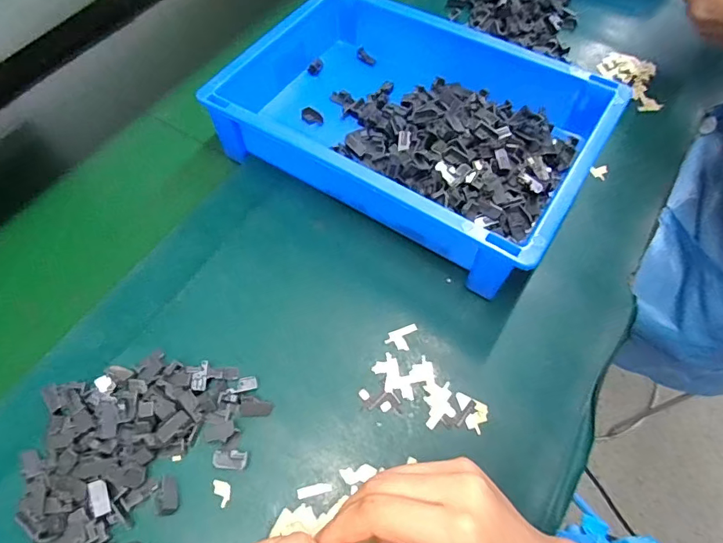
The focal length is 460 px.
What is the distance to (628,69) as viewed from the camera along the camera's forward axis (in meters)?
0.51

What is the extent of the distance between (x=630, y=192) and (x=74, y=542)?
0.51m

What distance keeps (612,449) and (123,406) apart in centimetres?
102.9

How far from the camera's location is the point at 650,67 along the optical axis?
50.8 cm

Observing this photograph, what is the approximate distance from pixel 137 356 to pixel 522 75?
16.26 inches

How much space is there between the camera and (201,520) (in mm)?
287

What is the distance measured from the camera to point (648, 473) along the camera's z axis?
98.4 centimetres

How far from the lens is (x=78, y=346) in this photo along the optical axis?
33.4cm

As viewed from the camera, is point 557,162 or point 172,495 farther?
point 557,162

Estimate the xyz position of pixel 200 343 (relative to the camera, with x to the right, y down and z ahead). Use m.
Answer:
(-0.123, 0.055, 0.343)

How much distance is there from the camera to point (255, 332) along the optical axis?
0.35 m

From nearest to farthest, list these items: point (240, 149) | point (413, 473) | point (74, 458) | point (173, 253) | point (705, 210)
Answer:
point (413, 473) < point (74, 458) < point (173, 253) < point (240, 149) < point (705, 210)

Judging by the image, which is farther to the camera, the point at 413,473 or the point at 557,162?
the point at 557,162

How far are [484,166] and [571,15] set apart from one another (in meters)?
0.29

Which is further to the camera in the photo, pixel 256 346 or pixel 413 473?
pixel 256 346

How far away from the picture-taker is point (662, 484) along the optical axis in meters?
0.97

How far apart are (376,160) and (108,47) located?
1.167 feet

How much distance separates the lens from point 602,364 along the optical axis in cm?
34.2

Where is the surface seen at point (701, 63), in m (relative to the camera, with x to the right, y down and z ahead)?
(0.366, -0.224, 0.517)

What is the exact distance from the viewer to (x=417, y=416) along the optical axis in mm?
327

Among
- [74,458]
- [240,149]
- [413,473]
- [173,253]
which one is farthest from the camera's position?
[240,149]

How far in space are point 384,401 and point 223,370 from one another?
11.7cm

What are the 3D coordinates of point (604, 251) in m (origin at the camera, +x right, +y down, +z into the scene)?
(0.205, -0.017, 0.401)
